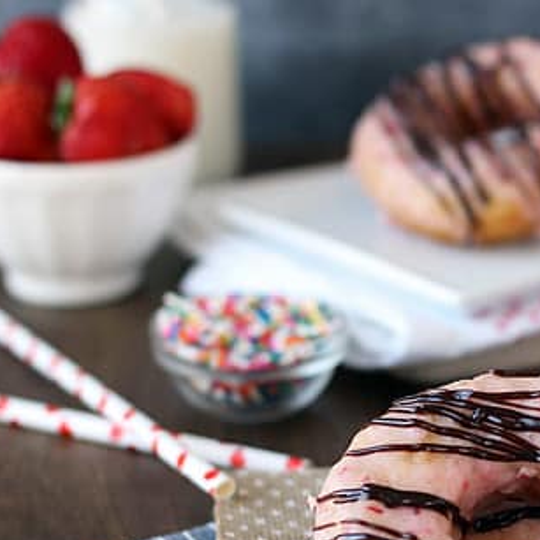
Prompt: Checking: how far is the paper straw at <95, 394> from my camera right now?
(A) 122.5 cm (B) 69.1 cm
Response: B

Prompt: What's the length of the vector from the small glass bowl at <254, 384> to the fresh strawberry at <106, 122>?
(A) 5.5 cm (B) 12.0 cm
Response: B

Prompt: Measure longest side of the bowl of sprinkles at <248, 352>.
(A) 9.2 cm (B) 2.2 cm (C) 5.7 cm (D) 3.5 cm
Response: C

